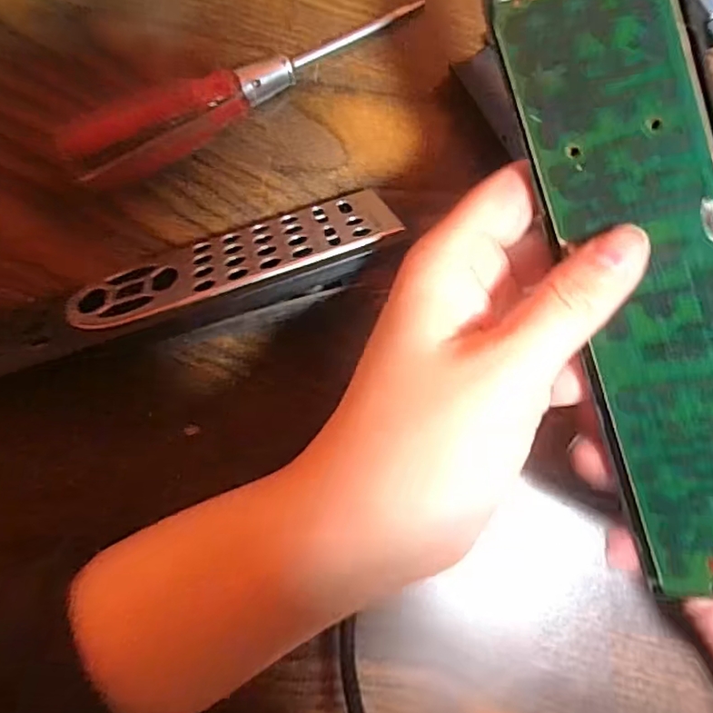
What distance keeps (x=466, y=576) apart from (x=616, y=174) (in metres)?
0.164

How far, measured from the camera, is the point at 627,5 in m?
0.138

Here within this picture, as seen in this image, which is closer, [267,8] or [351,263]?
[351,263]

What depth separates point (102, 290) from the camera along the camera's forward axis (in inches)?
8.06

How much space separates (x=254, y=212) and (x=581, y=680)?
219mm

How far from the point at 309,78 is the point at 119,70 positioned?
69mm

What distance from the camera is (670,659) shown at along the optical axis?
0.830 ft

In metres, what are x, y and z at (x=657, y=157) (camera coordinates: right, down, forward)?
(0.075, -0.050, 0.147)

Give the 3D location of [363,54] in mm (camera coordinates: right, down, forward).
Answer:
(3, -117, 226)

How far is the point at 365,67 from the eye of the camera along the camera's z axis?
22.6cm

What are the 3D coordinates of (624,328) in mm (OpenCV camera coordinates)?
(73, -8, 166)

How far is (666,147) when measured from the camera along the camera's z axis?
0.478ft

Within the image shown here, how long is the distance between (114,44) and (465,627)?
0.832 feet

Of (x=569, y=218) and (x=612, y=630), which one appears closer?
(x=569, y=218)

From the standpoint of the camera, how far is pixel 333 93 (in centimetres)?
22.6

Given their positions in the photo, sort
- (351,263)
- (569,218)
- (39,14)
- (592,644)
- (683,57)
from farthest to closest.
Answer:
(592,644) → (39,14) → (351,263) → (569,218) → (683,57)

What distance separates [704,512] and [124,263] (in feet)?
0.651

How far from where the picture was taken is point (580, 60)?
14.6 cm

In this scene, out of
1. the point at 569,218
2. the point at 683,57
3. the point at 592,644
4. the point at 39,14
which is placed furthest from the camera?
the point at 592,644

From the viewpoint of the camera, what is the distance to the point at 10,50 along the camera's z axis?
0.213 meters

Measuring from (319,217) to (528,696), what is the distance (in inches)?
7.76

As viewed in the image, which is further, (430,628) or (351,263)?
(430,628)

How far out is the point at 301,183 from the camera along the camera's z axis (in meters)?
0.228
